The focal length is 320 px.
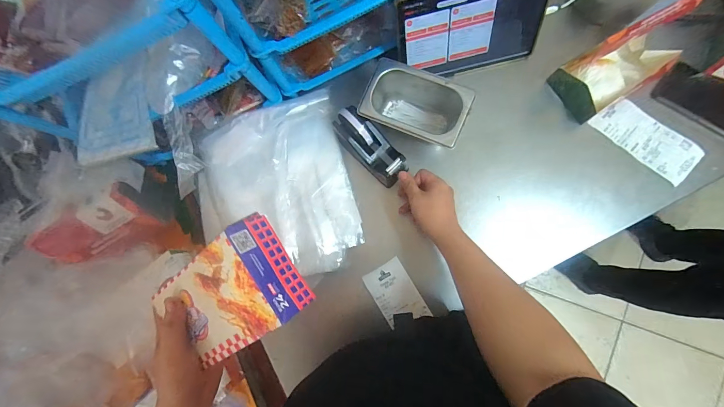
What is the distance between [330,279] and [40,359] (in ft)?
1.83

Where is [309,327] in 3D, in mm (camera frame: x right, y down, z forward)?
(-99, 233, 599)

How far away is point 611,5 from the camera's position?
57.1cm

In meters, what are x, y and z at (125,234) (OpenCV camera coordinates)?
(-0.432, 0.056, 0.584)

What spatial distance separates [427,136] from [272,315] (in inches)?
15.14

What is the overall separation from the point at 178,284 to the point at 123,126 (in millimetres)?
293

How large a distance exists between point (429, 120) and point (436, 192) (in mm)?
167

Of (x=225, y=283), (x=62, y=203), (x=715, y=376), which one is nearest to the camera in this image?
(x=225, y=283)

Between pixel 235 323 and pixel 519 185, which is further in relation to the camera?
pixel 519 185

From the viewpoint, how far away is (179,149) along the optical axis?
542 millimetres

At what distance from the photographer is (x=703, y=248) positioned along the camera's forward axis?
3.731 feet

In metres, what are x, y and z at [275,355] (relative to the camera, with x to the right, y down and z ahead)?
(-0.163, 0.287, 0.603)

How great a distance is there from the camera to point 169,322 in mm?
361

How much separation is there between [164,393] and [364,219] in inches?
15.38

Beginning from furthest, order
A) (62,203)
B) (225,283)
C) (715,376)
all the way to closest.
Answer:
(715,376), (62,203), (225,283)

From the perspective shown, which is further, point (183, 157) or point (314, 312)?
point (314, 312)

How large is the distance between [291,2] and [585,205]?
61.9cm

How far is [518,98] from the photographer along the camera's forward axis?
2.032 ft

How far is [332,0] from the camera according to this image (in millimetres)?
533

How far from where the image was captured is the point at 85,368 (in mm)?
544

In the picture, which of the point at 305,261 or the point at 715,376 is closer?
the point at 305,261

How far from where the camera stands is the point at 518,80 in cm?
61.1

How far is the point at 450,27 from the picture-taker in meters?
0.54
